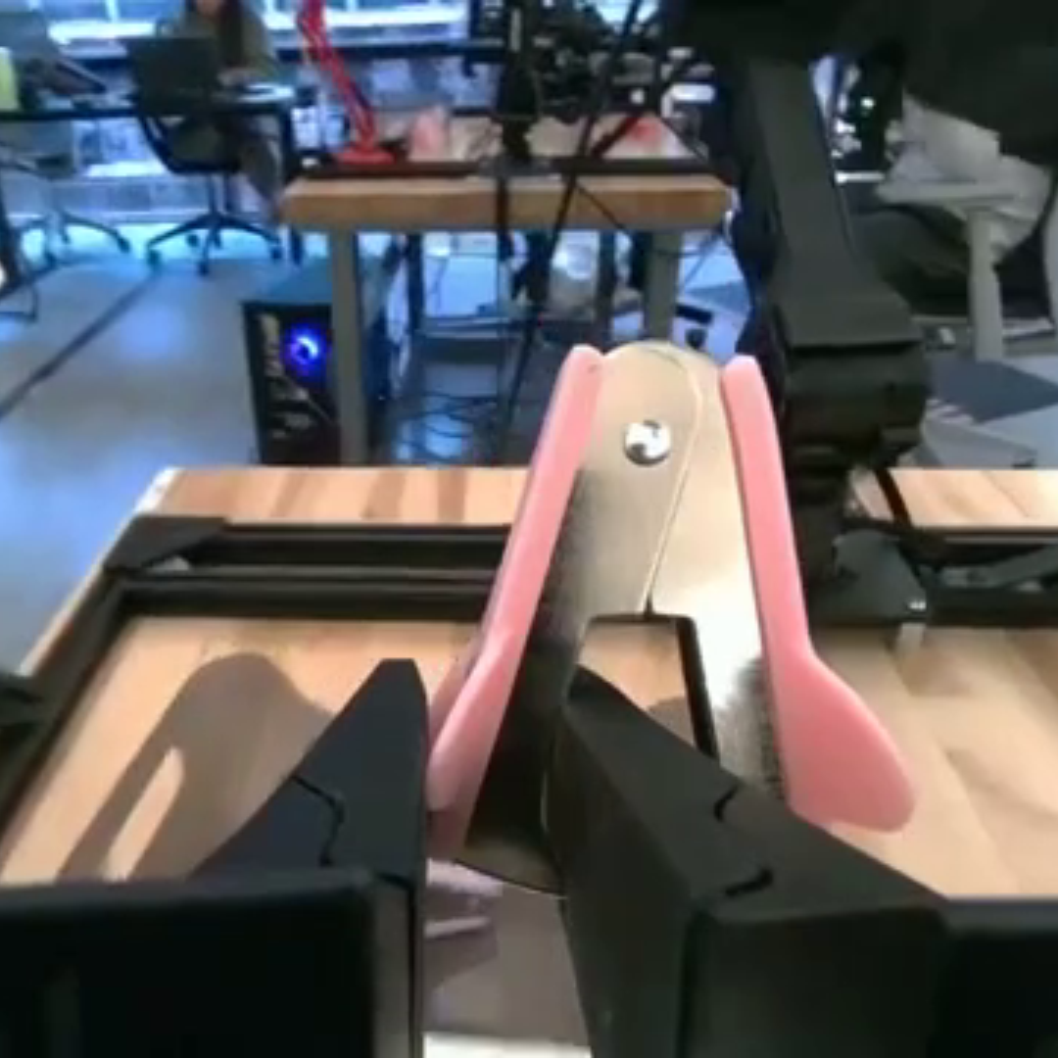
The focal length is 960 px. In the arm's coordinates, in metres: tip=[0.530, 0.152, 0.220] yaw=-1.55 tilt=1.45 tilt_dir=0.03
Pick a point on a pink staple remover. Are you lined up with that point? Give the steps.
Pink staple remover: pixel (662, 574)
Spot straight below the gripper: (502, 704)
Offset right in the image ≈ 0.017 m
Offset up in the image ≈ 0.000 m
Image right, in the arm's axes = (cos(yaw), sin(yaw)) = (cos(-1.55), sin(-1.55)) = (0.021, -1.000)
Image up, in the arm's axes = (-sin(yaw), cos(yaw)) = (1.000, 0.021)
Move = offset right × image right + offset up × image up = 0.017 × (0.021, -1.000) + 0.000 × (1.000, 0.021) = (0.000, -0.017) m
Target = tip + move = (0.530, 0.152) + (0.000, -0.017) = (0.530, 0.135) m
Distance to move = √(0.000² + (-0.017)²) = 0.017 m
Lined up (within 0.02 m)? 0.017 < 0.02, so yes
